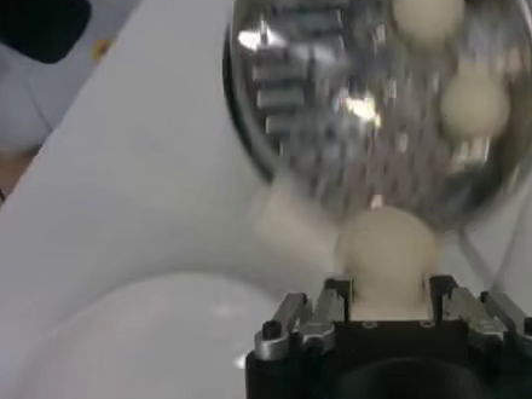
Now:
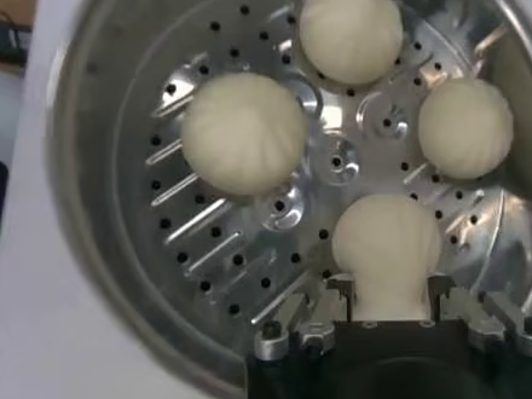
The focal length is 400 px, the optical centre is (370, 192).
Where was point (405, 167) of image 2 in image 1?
[425, 114]
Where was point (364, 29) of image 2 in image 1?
[439, 7]
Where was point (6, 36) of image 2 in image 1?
out of view
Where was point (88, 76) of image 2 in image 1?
out of view
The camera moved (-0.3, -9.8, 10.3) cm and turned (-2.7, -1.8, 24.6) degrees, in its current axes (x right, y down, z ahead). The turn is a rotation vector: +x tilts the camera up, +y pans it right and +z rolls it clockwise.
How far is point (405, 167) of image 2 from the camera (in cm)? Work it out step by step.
Match in image 1: (425, 114)
Lens distortion: small
With the camera's turn undone = (425, 114) rotated by (2.7, 1.8, -24.6) degrees = (396, 76)
Shift in y = 76 − 167 = -91 px
Pixels from centre = 76 − 192 = -116 px
Depth = (focal length × move down − pixels from centre × move ahead) ÷ shift = (400 × (-9.8) − (-116) × 10.3) ÷ (-91) = (-3920 − (-1194.8)) ÷ (-91) = -2725.2 ÷ (-91) = 29.9 cm
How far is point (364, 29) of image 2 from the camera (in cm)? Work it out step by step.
Match in image 1: (439, 7)
Lens distortion: small
With the camera's turn undone = (439, 7) rotated by (2.7, 1.8, -24.6) degrees = (364, -32)
Shift in y = -32 − 29 = -61 px
Pixels from centre = -32 − 192 = -224 px
Depth = (focal length × move down − pixels from centre × move ahead) ÷ shift = (400 × (-9.8) − (-224) × 10.3) ÷ (-61) = (-3920 − (-2307.2)) ÷ (-61) = -1612.8 ÷ (-61) = 26.4 cm
